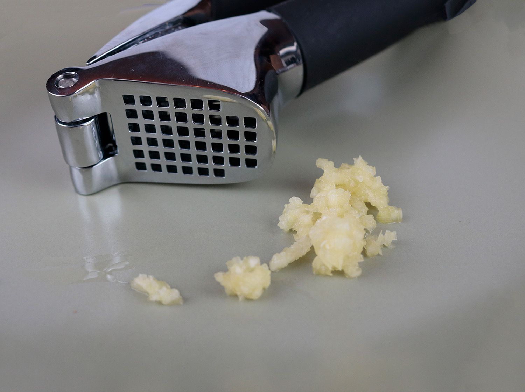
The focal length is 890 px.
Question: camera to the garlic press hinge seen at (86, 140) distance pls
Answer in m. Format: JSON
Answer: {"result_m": 0.226}

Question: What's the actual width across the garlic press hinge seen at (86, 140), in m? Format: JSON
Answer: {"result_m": 0.014}

